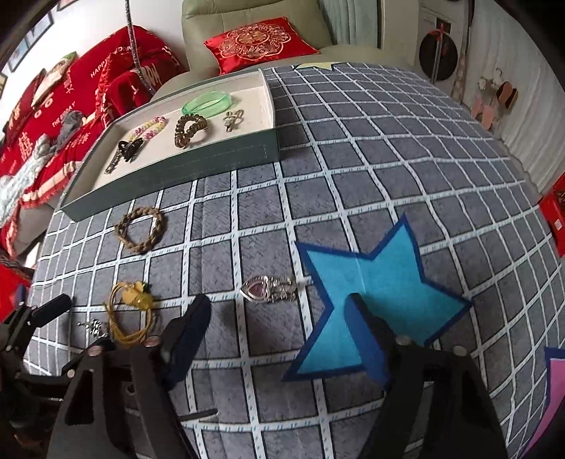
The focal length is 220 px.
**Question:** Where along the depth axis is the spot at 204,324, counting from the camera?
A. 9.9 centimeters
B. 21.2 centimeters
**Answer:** A.

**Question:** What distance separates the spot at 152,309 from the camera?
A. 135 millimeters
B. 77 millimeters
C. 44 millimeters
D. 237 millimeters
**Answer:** A.

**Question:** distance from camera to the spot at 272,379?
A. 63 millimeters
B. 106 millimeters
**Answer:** B.

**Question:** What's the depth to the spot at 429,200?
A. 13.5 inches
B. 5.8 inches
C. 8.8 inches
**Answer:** B.

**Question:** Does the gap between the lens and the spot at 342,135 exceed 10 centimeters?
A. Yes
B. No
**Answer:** A.

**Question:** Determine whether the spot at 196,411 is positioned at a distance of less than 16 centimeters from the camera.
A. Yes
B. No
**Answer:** A.

